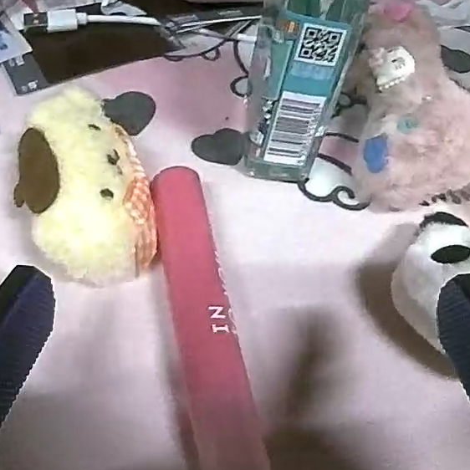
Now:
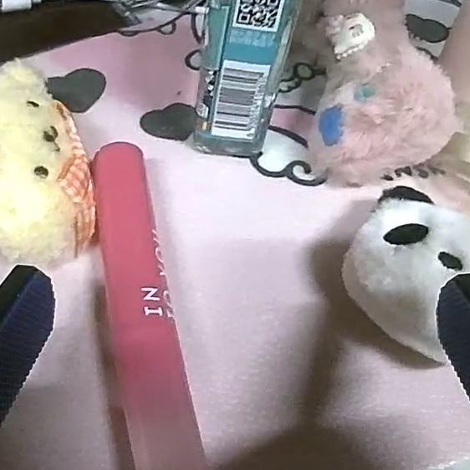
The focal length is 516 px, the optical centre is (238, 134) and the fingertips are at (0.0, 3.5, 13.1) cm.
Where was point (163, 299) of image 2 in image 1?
[228, 317]
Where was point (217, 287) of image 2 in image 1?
[273, 306]
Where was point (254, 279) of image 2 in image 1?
[307, 298]
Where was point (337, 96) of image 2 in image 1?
[382, 126]
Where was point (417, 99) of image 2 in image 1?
[458, 131]
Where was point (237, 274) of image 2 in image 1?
[291, 293]
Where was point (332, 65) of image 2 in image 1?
[373, 95]
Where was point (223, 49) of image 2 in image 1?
[283, 81]
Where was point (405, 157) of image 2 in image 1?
[445, 185]
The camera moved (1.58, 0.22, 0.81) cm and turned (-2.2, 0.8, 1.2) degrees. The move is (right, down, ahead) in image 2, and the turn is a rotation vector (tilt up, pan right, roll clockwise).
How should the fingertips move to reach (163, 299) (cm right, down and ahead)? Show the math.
Same point in image 1: (228, 317)
Lens distortion: small
Without the rotation = (228, 317) rotated by (2.2, -0.8, -1.2) degrees = (225, 295)
Shift in x = 225 − 163 = 62 px
Pixels from centre = 225 − 238 = -13 px
Depth = (focal length × move right − pixels from centre × move ahead) ÷ shift = (516 × 1.58 − (-13) × 0.81) ÷ 62 = (815.28 − (-10.53)) ÷ 62 = 825.81 ÷ 62 = 13.3 cm
Right of the camera ≈ -2.0 cm
Down from the camera ≈ 4.4 cm
From the fingertips = (right, down, depth) − fingertips = (-2.0, 4.4, 13.3) − (0.0, 3.5, 13.1) = (-2.0, 0.9, 0.2) cm
Between the fingers? maybe
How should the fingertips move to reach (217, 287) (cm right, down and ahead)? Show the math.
Same point in image 1: (273, 306)
Lens distortion: small
Without the rotation = (273, 306) rotated by (2.2, -0.8, -1.2) degrees = (269, 283)
Shift in x = 269 − 217 = 52 px
Pixels from centre = 269 − 238 = 31 px
Depth = (focal length × move right − pixels from centre × move ahead) ÷ shift = (516 × 1.58 − 31 × 0.81) ÷ 52 = (815.28 − 25.11) ÷ 52 = 790.17 ÷ 52 = 15.2 cm
Right of the camera = (x − centre x) × depth ÷ focal length = (217 − 238) × 15.2 ÷ 516 = -0.6 cm
Down from the camera = (y − centre y) × depth ÷ focal length = (287 − 134) × 15.2 ÷ 516 = 4.5 cm
From the fingertips = (right, down, depth) − fingertips = (-0.6, 4.5, 15.2) − (0.0, 3.5, 13.1) = (-0.6, 1.0, 2.1) cm
Between the fingers? no
